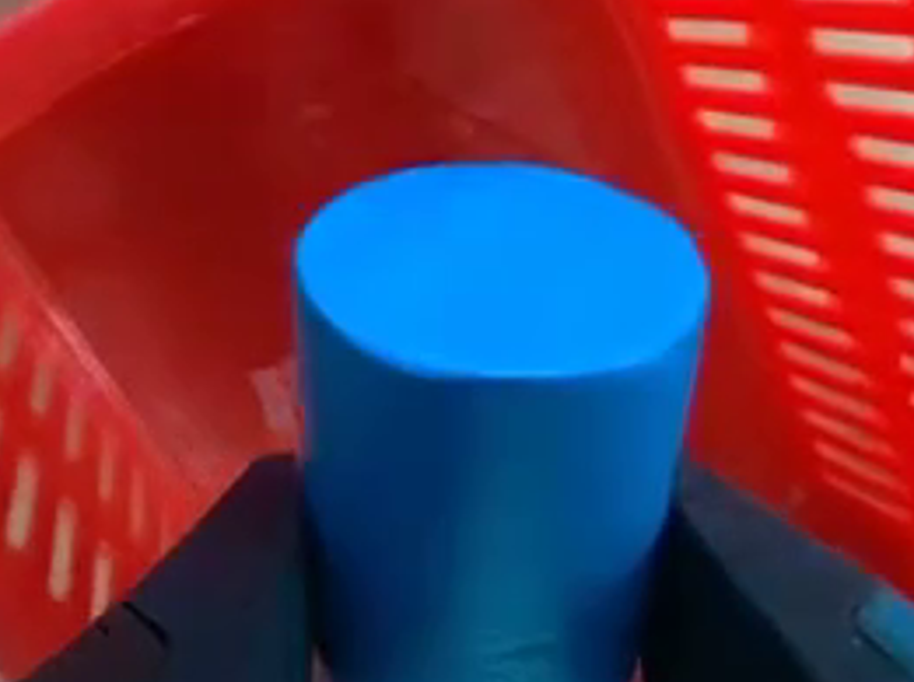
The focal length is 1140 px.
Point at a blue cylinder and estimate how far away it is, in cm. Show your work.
Position in the image: (499, 285)
Edges: (313, 531), (660, 531)
Apparent span = 660 - 313 = 347 px
Actual span ≈ 2.6 cm
Distance = focal length * actual span / apparent span = 1140 * 2.6 / 347 = 8.5 cm
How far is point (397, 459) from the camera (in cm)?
7.7
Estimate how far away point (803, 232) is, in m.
0.157
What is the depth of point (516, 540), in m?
0.078
